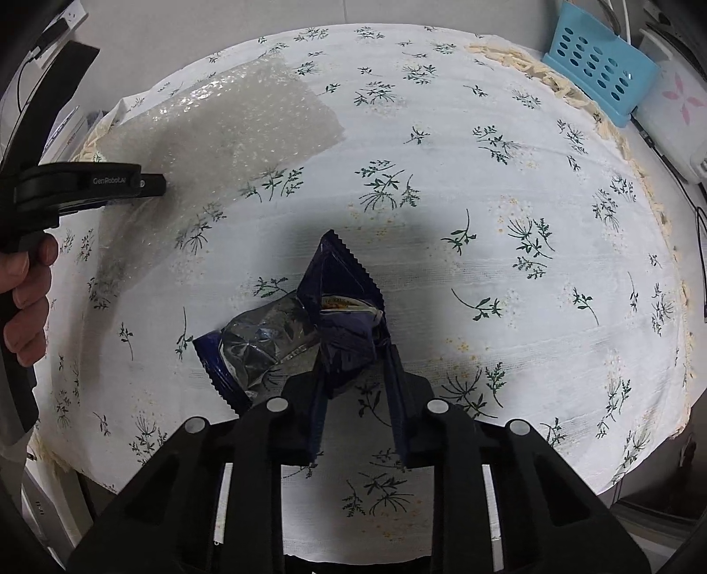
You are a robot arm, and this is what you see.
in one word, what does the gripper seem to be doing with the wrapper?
grasping

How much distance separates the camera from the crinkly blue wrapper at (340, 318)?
104mm

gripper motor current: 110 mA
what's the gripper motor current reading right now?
the gripper motor current is 110 mA.

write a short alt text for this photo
black gripper jaws at a crumpled wrapper on a floral cloth.

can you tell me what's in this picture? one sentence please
a black gripper is at a crumpled dark blue and silver wrapper on a white cloth with a leafy floral print, with a sheet of bubble wrap and a hand holding another black device off to the left.

